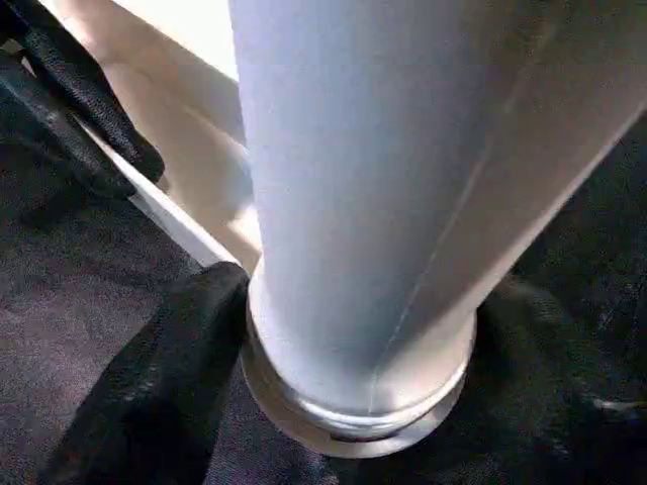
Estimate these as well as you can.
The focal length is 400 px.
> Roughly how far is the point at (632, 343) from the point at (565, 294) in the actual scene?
Approximately 0.034 meters.
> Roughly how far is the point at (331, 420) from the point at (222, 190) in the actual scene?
Approximately 0.154 meters.
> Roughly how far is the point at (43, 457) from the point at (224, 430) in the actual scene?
Approximately 0.065 meters.
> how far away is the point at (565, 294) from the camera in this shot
Approximately 0.194 meters.
